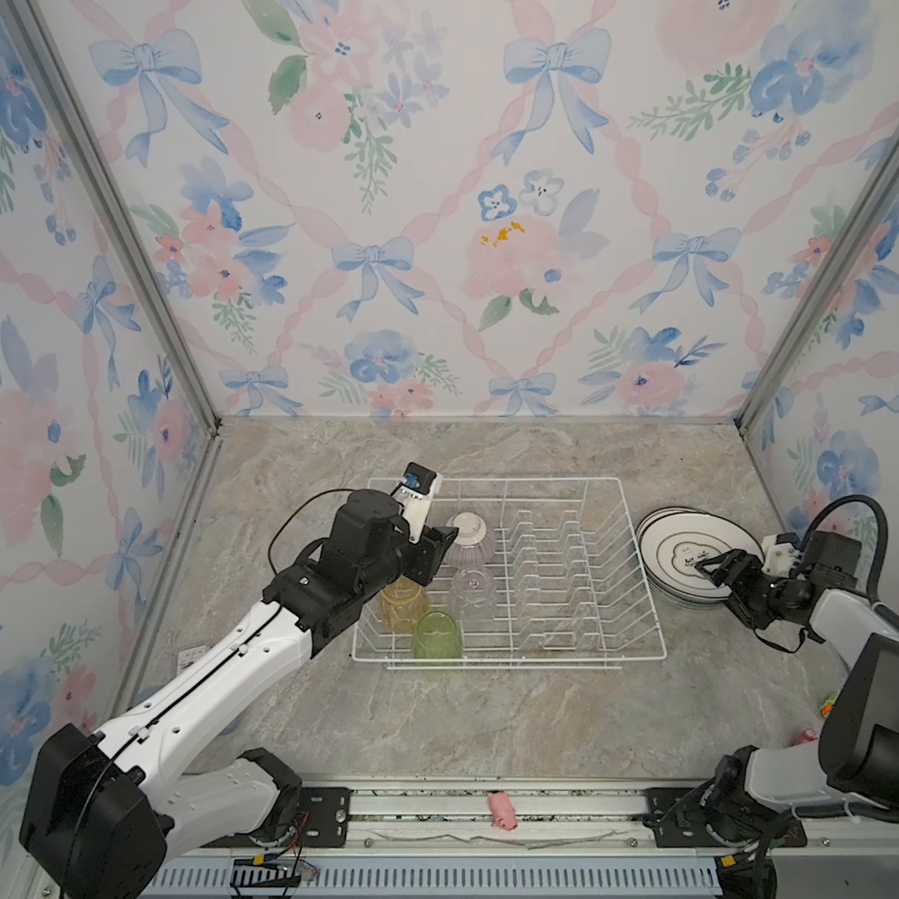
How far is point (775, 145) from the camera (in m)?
0.842
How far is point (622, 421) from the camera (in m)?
1.252
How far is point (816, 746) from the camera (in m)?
0.501
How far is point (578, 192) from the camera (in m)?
0.903
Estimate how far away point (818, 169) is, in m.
0.864
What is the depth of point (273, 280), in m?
1.008
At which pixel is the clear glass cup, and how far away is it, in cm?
(473, 589), 85.4 cm
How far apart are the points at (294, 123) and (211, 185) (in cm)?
17.2
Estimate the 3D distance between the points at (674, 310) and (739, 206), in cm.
19.9
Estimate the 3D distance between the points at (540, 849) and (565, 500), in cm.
58.5
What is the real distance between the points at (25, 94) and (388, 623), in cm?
87.5
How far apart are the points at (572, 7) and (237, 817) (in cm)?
105.3
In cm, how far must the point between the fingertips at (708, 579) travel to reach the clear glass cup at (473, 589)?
39.6
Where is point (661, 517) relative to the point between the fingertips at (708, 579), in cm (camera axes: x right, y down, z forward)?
-3.7, -9.5, 10.5
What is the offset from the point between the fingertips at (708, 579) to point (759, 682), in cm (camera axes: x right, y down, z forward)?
5.8, 15.3, -4.6
